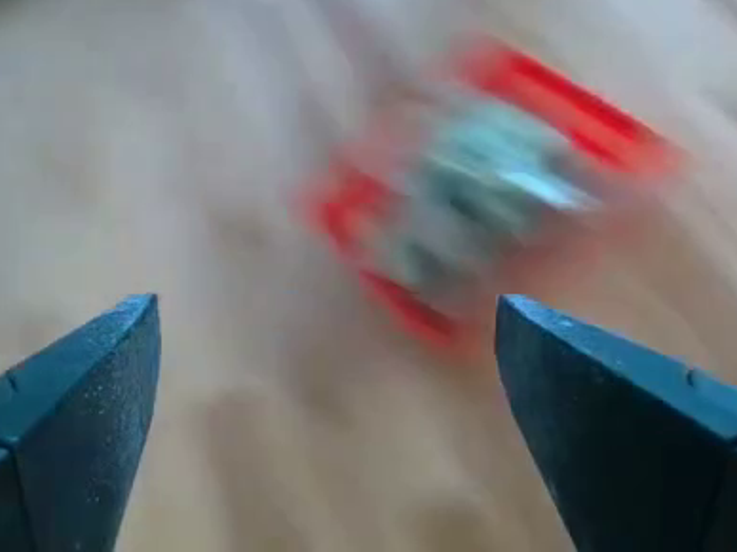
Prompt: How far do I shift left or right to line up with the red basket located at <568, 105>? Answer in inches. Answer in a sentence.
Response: Laterally, the red basket located at <568, 105> lies away from the gripper tips by 5.4 inches to the right.

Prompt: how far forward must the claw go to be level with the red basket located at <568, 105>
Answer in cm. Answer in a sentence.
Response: Measured along the approach axis, the fingertips are short of the red basket located at <568, 105> by 22.3 centimeters.

